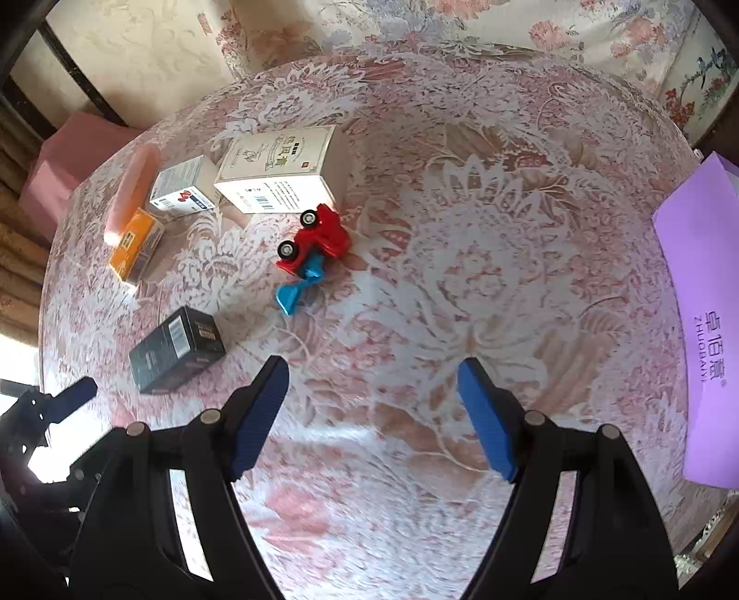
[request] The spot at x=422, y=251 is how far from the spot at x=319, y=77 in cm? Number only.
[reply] 27.3
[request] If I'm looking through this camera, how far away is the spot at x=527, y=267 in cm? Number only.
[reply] 18.4
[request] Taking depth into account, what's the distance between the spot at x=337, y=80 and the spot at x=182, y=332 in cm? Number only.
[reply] 31.5
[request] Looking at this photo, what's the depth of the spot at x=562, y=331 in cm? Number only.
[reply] 16.7
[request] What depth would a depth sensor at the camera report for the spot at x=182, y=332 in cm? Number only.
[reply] 16.8
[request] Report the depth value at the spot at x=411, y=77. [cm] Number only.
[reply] 26.0
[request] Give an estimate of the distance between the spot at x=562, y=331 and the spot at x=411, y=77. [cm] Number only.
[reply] 30.1
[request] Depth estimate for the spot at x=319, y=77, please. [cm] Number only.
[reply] 28.1
